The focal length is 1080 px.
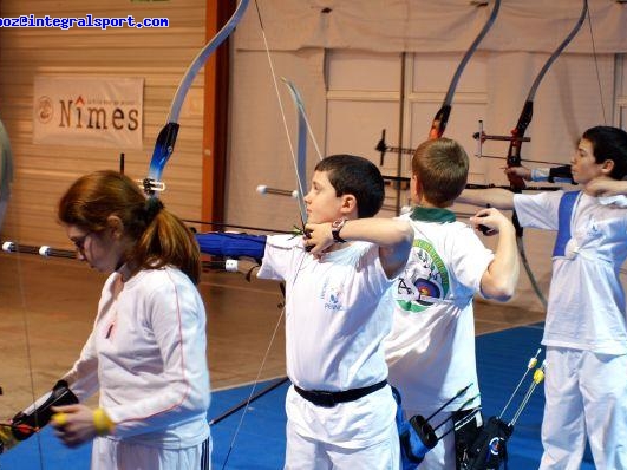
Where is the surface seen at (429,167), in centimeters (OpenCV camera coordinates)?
(32, -19, 301)

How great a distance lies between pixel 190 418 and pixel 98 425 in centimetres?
23

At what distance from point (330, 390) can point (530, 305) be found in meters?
6.40

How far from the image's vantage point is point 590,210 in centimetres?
358

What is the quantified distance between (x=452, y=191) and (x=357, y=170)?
1.62ft

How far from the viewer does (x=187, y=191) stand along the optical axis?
11019mm

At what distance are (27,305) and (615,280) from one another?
19.3ft

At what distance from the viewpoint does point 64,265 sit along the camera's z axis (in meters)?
10.9

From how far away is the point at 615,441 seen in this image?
3485mm

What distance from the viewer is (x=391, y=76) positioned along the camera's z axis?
373 inches

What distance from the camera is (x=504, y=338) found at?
24.1 ft

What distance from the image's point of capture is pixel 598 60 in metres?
8.31

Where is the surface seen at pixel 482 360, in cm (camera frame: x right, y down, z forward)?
(102, 76, 647)

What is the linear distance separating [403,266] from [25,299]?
6641 mm

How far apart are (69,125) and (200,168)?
1930 mm

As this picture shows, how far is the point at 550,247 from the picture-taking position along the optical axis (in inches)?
336

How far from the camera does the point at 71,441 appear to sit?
1.90 m

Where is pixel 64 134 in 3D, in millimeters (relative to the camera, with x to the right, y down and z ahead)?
(-2754, -1116, 11937)

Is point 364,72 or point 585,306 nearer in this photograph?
point 585,306

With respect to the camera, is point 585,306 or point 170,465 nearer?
point 170,465

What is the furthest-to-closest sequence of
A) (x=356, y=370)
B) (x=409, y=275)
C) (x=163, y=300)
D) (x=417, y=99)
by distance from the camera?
(x=417, y=99)
(x=409, y=275)
(x=356, y=370)
(x=163, y=300)

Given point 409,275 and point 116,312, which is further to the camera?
point 409,275

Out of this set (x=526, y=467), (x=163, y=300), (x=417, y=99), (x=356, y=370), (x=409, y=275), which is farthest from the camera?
(x=417, y=99)
